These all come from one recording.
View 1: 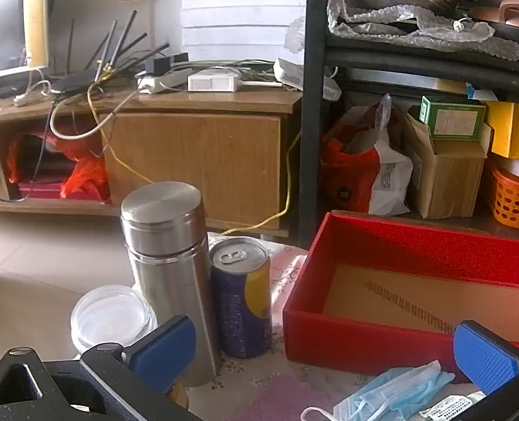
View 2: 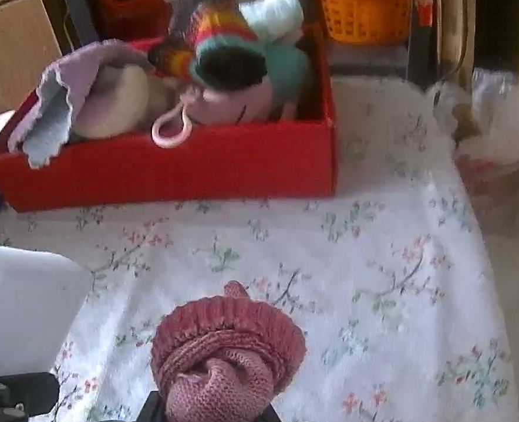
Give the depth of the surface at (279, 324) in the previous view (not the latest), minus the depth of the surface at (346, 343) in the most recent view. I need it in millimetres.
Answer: 178 mm.
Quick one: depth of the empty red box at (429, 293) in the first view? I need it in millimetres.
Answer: 455 mm.
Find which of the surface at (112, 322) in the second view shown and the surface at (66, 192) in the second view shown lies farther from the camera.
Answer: The surface at (66, 192) in the second view shown.
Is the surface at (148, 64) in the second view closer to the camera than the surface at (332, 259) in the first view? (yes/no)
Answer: Yes.
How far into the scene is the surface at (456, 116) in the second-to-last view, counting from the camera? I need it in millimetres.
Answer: 764 mm.
